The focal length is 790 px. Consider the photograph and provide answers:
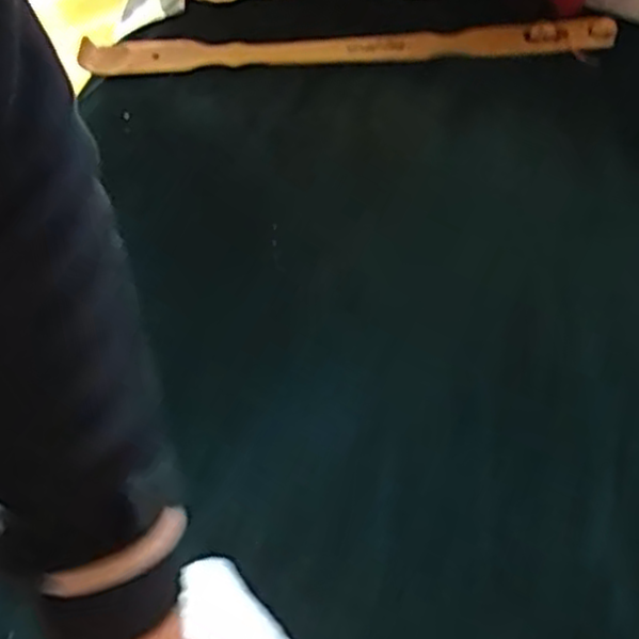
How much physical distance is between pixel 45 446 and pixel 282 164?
357 mm

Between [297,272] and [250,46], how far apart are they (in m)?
0.235

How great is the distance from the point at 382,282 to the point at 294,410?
11.4 cm

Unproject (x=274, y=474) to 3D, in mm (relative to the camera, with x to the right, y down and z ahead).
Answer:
(-28, 97, 533)

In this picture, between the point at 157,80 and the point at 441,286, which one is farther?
the point at 157,80

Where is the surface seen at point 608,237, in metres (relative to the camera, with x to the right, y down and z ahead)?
(0.215, -0.062, 0.569)

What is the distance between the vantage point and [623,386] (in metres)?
0.521

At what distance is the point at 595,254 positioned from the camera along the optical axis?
22.14 inches

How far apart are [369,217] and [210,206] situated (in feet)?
0.409

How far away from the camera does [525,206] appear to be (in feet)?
1.963

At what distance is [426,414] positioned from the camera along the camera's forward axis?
548mm

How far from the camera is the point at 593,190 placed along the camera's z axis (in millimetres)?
591

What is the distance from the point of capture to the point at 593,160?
23.70 inches

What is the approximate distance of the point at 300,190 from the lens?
0.619m

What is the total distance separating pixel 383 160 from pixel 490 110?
0.338ft

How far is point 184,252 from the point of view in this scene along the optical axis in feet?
1.985

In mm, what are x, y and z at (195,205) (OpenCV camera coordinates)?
(-96, -92, 615)

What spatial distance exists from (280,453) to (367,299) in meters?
0.127

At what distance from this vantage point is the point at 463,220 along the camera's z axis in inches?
23.60
